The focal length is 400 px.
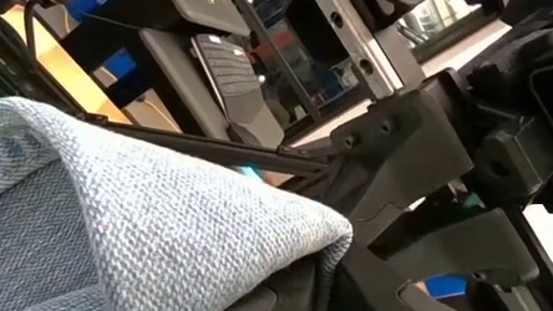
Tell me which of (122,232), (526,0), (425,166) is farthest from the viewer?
(526,0)

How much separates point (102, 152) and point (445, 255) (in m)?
0.115

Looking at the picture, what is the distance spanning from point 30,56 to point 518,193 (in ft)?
1.616

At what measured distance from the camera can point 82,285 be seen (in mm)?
96

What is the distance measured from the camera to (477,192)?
0.152 meters

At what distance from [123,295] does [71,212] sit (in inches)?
1.56

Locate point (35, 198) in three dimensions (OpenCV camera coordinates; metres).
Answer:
(-0.058, 0.010, 0.095)

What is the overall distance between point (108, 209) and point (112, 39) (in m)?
0.746

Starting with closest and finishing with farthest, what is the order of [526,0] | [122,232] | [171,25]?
[122,232]
[526,0]
[171,25]

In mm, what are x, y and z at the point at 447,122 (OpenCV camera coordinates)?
(55, -10, 130)

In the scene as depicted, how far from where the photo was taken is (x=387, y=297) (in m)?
0.064

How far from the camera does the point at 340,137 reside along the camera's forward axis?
16.8cm

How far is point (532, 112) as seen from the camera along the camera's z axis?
0.463ft

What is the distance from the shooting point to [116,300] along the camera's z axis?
0.064 meters

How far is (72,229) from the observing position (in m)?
0.095

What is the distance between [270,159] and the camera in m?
0.446

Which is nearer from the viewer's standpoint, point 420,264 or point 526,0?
point 420,264

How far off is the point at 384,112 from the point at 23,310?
123mm

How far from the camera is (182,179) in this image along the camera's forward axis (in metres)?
0.080

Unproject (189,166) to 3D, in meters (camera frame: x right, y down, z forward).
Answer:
(-0.018, 0.002, 0.085)

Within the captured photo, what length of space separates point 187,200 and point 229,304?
0.021 m

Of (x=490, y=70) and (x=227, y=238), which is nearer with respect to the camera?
(x=227, y=238)

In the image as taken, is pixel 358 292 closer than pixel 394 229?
Yes
